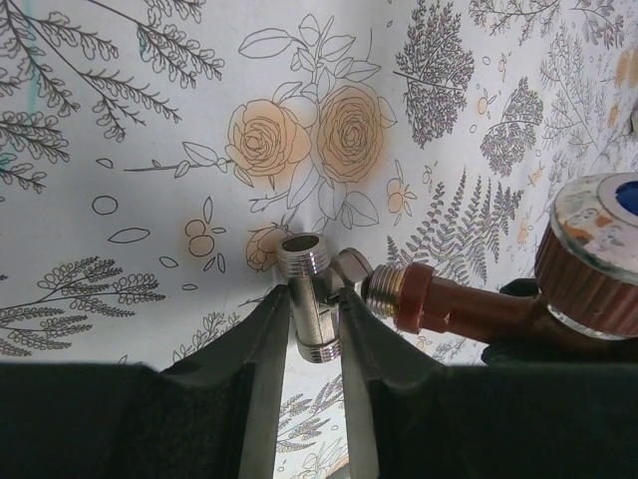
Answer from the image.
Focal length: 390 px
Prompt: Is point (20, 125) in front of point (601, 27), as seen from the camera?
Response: Yes.

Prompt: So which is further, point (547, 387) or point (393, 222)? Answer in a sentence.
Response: Point (393, 222) is further.

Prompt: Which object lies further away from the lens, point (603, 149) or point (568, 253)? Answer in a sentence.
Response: Point (603, 149) lies farther out.

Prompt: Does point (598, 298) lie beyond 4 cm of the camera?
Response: Yes.

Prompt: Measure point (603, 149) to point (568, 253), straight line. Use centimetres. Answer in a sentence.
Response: That's roughly 34.1 cm.

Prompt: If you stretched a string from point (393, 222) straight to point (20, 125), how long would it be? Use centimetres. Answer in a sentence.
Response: That's roughly 14.6 cm.

